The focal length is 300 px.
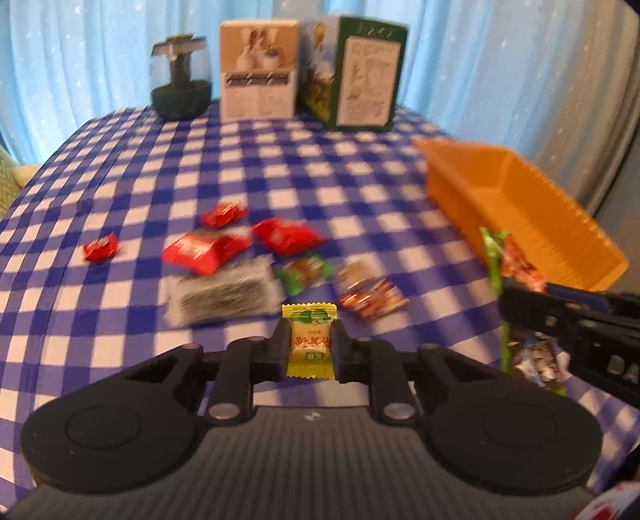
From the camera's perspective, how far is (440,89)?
71.4cm

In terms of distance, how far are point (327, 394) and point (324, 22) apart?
49.9cm

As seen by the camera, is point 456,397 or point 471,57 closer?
point 456,397

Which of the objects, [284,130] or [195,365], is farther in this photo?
[284,130]

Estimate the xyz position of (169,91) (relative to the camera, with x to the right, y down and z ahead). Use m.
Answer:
(-0.264, -0.300, 0.450)

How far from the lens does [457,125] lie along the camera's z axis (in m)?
0.782

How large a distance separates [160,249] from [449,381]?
0.265 meters

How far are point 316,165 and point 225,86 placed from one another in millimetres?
239

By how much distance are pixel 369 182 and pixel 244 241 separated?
187mm

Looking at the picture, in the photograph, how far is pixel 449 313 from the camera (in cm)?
23.6

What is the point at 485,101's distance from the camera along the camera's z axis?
0.699 meters

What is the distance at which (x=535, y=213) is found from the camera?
0.347 meters

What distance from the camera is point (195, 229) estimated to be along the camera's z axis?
28.2cm

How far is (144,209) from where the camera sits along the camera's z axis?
0.966 feet

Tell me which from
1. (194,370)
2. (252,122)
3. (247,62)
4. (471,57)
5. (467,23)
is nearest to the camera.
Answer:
(194,370)

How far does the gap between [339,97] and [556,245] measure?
0.397 meters

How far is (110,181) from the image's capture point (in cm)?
32.5

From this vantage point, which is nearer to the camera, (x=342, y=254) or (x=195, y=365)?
(x=195, y=365)

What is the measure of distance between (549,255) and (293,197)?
34.6 centimetres

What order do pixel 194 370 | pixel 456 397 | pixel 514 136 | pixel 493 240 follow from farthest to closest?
pixel 514 136, pixel 493 240, pixel 194 370, pixel 456 397

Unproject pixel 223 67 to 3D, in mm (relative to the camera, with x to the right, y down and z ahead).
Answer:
(-150, -314, 420)

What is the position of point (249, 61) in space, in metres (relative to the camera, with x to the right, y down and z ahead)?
(-0.106, -0.323, 0.420)

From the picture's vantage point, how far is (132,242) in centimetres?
26.1
